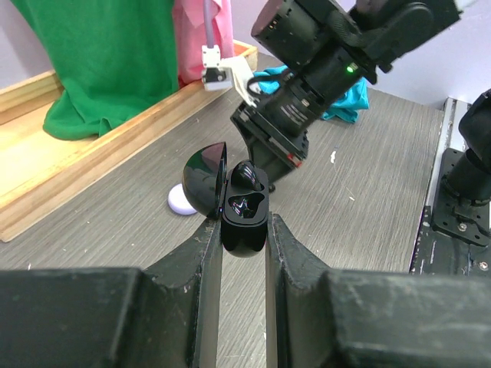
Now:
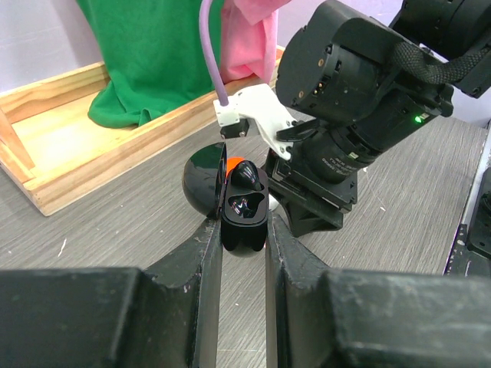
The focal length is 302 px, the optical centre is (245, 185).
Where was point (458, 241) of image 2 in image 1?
[423, 222]
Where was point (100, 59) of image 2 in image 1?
[50, 67]
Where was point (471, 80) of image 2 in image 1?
moved
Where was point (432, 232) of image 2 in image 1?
[399, 217]
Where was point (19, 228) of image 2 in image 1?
out of view
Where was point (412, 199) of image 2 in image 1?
[379, 186]
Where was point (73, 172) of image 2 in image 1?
[31, 193]
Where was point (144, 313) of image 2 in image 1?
on the gripper
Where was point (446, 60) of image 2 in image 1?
moved
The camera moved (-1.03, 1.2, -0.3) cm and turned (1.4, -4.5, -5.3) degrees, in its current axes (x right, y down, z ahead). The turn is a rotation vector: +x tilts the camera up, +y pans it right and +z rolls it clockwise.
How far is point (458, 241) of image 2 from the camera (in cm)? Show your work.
Match in image 1: (423, 222)
Lens distortion: small
Corrected for the turn = (423, 222) rotated by (-1.4, 4.5, 5.3) degrees = (453, 250)
Shift in y = 250 - 241 = 9 px, too small to triangulate
Depth ≈ 39.8 cm
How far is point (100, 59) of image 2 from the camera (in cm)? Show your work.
Match in image 1: (50, 67)
Lens distortion: small
Corrected for the turn = (50, 67) rotated by (-1.4, 4.5, 5.3) degrees = (94, 65)
Shift in x = 94 - 100 = -6 px, too small to triangulate
Depth ≈ 64.4 cm
